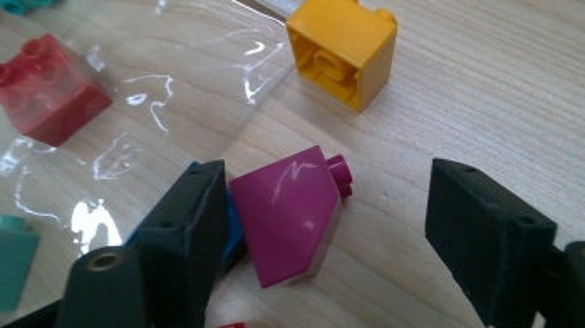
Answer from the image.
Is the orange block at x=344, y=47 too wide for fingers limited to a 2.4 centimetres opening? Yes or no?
Yes.
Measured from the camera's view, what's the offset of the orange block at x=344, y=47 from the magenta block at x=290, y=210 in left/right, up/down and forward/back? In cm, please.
1.6 right, 4.9 up, 1.3 forward
